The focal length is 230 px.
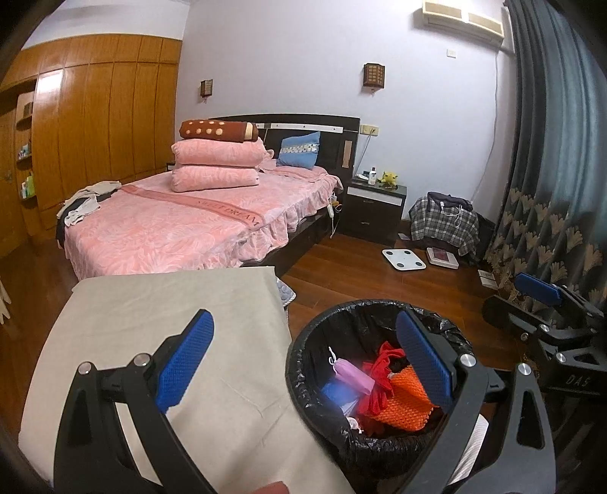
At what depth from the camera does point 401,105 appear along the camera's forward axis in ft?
5.57

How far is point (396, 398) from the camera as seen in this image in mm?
356

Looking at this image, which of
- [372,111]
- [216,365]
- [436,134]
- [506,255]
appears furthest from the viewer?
[372,111]

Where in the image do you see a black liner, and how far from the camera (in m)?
[304, 361], 0.347 m

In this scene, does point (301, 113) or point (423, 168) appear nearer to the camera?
point (423, 168)

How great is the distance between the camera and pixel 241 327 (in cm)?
41.6

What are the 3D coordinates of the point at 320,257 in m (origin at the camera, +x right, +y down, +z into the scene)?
(0.105, 0.056, 1.669)

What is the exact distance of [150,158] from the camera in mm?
2718

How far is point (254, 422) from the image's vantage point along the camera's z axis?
0.828 feet

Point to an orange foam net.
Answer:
(408, 403)

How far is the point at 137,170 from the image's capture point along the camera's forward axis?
2.59 m

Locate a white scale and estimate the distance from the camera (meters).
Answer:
(402, 259), 1.695 meters

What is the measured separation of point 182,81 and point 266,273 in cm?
372.5

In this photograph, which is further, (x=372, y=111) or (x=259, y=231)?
(x=372, y=111)

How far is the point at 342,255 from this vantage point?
172.0 cm

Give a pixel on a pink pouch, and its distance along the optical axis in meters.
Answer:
(353, 374), 0.385 meters

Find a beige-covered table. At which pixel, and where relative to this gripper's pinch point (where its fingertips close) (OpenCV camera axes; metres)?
[152,315], offset (-0.321, 0.103, 0.268)

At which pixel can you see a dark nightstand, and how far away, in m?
(374, 209), 1.822 m

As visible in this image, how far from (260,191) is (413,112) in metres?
1.55

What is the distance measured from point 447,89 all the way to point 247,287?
7.466 ft

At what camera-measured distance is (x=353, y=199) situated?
187.4cm

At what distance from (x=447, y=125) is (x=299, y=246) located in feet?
5.56

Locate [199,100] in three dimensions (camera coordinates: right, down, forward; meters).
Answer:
(-1.494, -2.103, 2.540)
